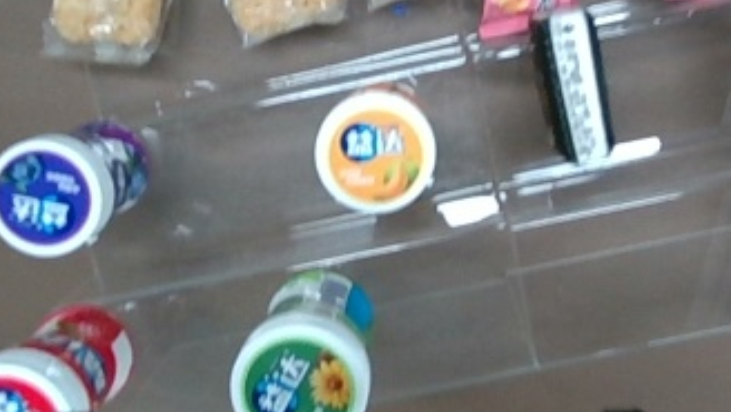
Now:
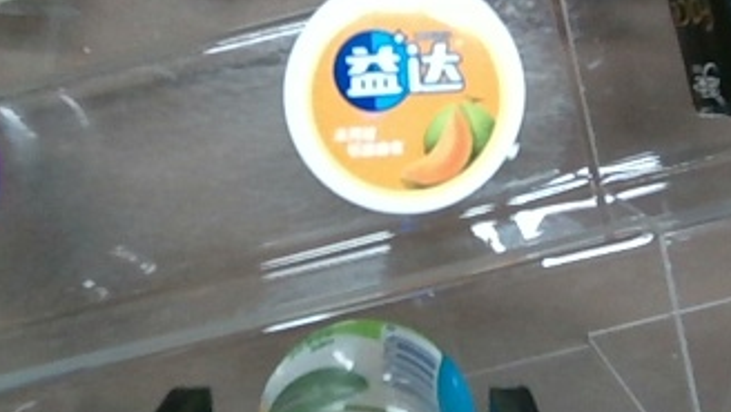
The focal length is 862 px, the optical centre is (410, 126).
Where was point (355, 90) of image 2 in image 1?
[350, 151]
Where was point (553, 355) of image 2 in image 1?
[482, 285]
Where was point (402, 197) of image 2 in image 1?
[372, 204]
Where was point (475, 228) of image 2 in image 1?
[433, 202]
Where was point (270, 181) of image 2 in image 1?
[302, 168]
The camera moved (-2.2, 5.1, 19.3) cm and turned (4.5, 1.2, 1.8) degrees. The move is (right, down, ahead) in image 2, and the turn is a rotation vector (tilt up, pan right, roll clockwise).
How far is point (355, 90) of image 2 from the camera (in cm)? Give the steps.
In image 1: (350, 151)
Lens distortion: small
Without the rotation = (350, 151) rotated by (-4.5, -1.2, -1.8) degrees = (333, 221)
Parallax in y = 221 − 90 = 131 px
Pixels from centre = 221 − 126 = 95 px
Depth = (focal length × move down − pixels from centre × move ahead) ÷ parallax = (862 × 5.1 − 95 × 19.3) ÷ 131 = (4396.2 − 1833.5) ÷ 131 = 2562.7 ÷ 131 = 19.6 cm
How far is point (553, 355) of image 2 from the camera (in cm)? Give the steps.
In image 1: (482, 285)
Lens distortion: small
Without the rotation = (482, 285) rotated by (-4.5, -1.2, -1.8) degrees = (471, 354)
Parallax in x = 471 − 553 = -82 px
Pixels from centre = 471 − 410 = 61 px
Depth = (focal length × move right − pixels from centre × move ahead) ÷ parallax = (862 × (-2.2) − 61 × 19.3) ÷ (-82) = (-1896.4 − 1177.3) ÷ (-82) = -3073.7 ÷ (-82) = 37.5 cm
